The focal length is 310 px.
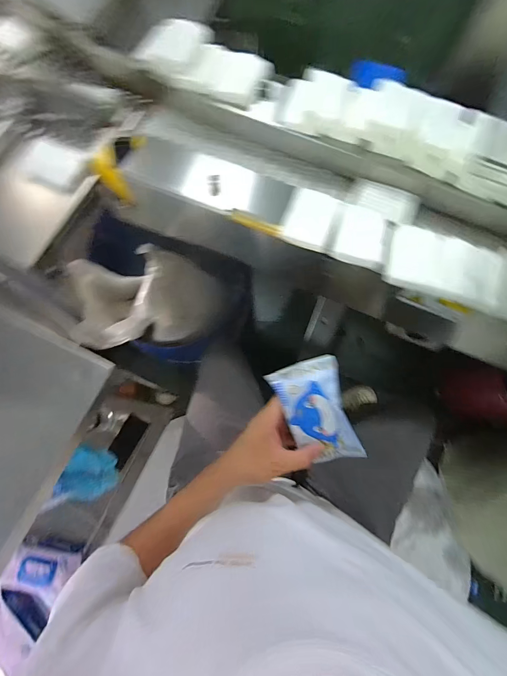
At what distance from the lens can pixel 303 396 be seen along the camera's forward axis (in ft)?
1.294

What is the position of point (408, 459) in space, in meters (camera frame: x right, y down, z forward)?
(0.328, 0.256, 0.665)

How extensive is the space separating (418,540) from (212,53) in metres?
1.617

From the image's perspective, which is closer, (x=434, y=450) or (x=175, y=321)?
(x=175, y=321)

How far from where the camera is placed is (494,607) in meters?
1.080

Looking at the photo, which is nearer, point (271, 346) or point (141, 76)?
point (141, 76)

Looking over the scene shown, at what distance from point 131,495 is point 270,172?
943 mm

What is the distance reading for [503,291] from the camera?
0.479 meters

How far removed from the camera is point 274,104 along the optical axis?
579 mm

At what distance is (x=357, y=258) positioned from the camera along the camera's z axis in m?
0.489

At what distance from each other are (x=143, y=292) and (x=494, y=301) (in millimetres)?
702

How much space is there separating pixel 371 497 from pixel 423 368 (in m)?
0.732

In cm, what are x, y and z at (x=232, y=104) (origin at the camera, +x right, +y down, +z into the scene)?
(-3.9, -43.8, 58.8)

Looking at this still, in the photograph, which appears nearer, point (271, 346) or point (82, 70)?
point (82, 70)

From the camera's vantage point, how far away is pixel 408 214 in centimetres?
58.9

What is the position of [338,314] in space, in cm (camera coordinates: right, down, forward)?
(35.1, -9.8, 129.8)

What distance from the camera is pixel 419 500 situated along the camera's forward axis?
1.241 meters

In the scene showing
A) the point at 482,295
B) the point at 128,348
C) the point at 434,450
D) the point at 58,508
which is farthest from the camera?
the point at 434,450

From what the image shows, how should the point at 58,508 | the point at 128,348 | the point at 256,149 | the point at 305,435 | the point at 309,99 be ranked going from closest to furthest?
1. the point at 305,435
2. the point at 309,99
3. the point at 256,149
4. the point at 58,508
5. the point at 128,348

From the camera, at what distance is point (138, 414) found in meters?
0.981

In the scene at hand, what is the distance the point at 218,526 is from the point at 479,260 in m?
0.530

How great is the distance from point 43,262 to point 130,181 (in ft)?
0.697

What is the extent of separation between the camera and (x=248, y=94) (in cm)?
58.2
